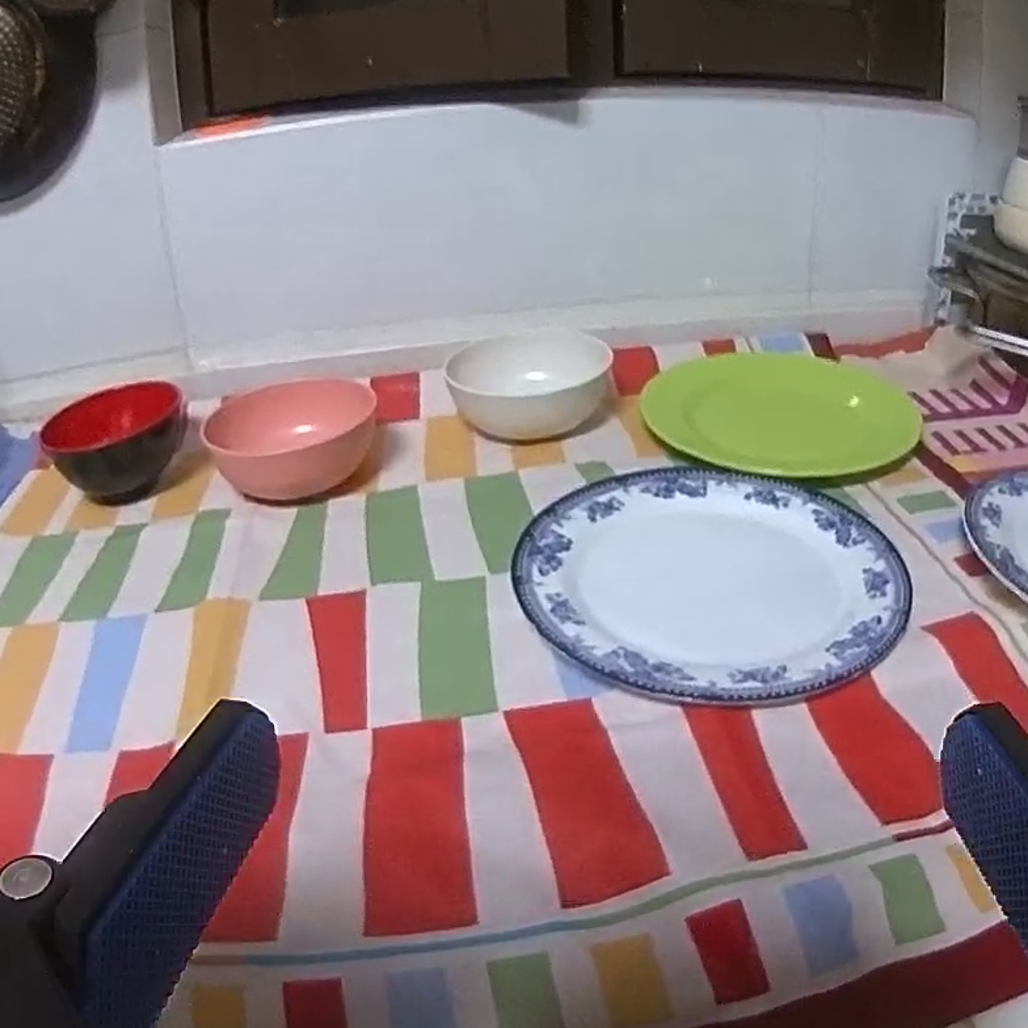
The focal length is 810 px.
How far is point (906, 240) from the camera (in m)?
0.684
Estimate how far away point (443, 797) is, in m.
0.286
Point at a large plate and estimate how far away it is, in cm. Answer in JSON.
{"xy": [681, 584], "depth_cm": 40.6}
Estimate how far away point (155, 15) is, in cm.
48.3
